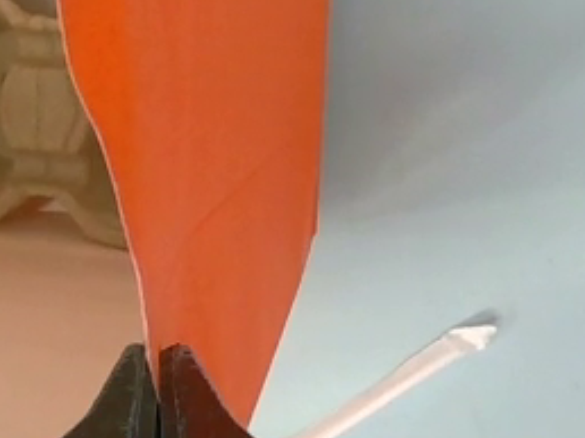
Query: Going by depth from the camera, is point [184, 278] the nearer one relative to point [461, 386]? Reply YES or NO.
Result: YES
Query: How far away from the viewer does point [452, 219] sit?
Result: 398 mm
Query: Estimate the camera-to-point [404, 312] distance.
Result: 405 mm
